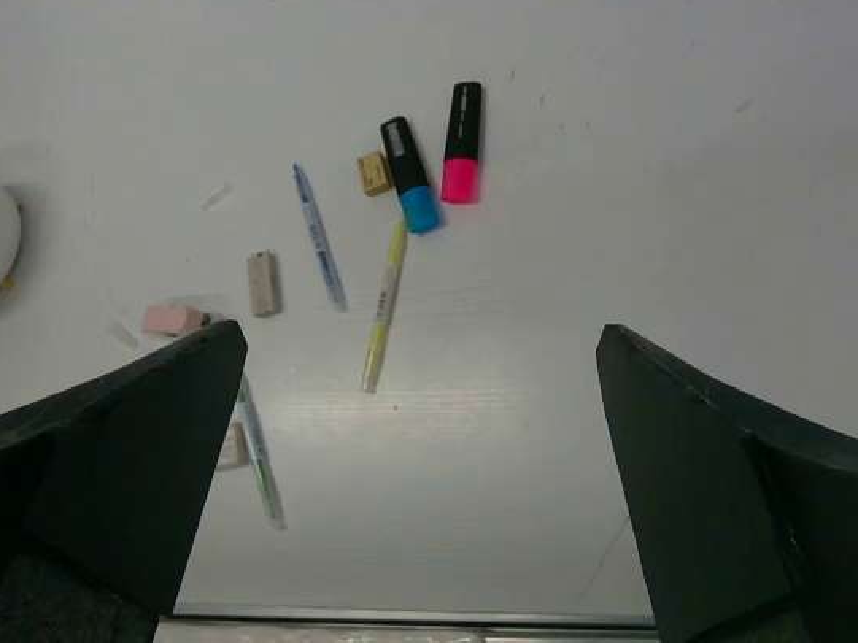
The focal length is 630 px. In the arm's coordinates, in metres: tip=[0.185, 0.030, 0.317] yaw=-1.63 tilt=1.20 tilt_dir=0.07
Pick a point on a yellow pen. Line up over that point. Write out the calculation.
Yellow pen: pixel (398, 250)
Going straight down, the gripper lands at: (580, 416)
Error right in the image ≈ -0.134 m
Error up in the image ≈ 0.131 m
Image right, in the arm's axes = (cos(yaw), sin(yaw)) = (cos(-1.63), sin(-1.63)) = (-0.059, -0.998)
Image up, in the arm's axes = (-sin(yaw), cos(yaw)) = (0.998, -0.059)
Move = error right × image right + error up × image up = -0.134 × (-0.059, -0.998) + 0.131 × (0.998, -0.059) = (0.139, 0.126) m
Target = tip + move = (0.185, 0.030) + (0.139, 0.126) = (0.324, 0.156) m
Length of the move = √(0.139² + 0.126²) = 0.188 m
Lined up before the move (within 0.02 m)? 0.188 ≥ 0.02, so no
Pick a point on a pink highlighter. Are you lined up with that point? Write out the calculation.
Pink highlighter: pixel (461, 175)
Going straight down, the gripper lands at: (580, 416)
Error right in the image ≈ -0.077 m
Error up in the image ≈ 0.183 m
Image right, in the arm's axes = (cos(yaw), sin(yaw)) = (cos(-1.63), sin(-1.63)) = (-0.059, -0.998)
Image up, in the arm's axes = (-sin(yaw), cos(yaw)) = (0.998, -0.059)
Move = error right × image right + error up × image up = -0.077 × (-0.059, -0.998) + 0.183 × (0.998, -0.059) = (0.187, 0.066) m
Target = tip + move = (0.185, 0.030) + (0.187, 0.066) = (0.372, 0.096) m
Length of the move = √(0.187² + 0.066²) = 0.198 m
Lined up (within 0.02 m)? 0.198 ≥ 0.02, so no
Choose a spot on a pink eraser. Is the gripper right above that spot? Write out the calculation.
Pink eraser: pixel (164, 318)
Going straight down, the gripper lands at: (580, 416)
Error right in the image ≈ -0.326 m
Error up in the image ≈ 0.081 m
Image right, in the arm's axes = (cos(yaw), sin(yaw)) = (cos(-1.63), sin(-1.63)) = (-0.059, -0.998)
Image up, in the arm's axes = (-sin(yaw), cos(yaw)) = (0.998, -0.059)
Move = error right × image right + error up × image up = -0.326 × (-0.059, -0.998) + 0.081 × (0.998, -0.059) = (0.100, 0.321) m
Target = tip + move = (0.185, 0.030) + (0.100, 0.321) = (0.285, 0.351) m
Length of the move = √(0.100² + 0.321²) = 0.336 m
Lined up (within 0.02 m)? 0.336 ≥ 0.02, so no
